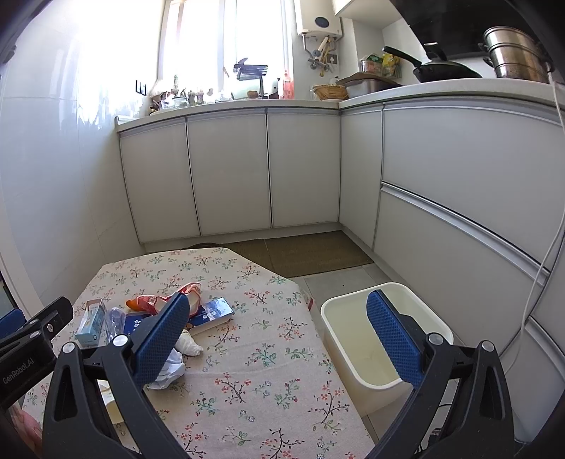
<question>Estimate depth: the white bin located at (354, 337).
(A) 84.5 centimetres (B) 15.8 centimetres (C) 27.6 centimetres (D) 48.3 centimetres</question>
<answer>(D) 48.3 centimetres</answer>
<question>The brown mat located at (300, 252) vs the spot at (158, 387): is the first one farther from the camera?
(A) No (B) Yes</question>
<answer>(B) Yes</answer>
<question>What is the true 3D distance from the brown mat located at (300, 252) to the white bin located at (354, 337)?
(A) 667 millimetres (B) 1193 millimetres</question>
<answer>(A) 667 millimetres</answer>
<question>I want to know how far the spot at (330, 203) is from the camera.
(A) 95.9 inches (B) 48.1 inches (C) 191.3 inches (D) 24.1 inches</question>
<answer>(B) 48.1 inches</answer>
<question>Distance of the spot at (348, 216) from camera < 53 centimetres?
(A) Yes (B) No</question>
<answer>(B) No</answer>
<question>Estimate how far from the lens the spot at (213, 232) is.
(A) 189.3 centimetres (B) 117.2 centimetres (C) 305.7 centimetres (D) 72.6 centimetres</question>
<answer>(B) 117.2 centimetres</answer>
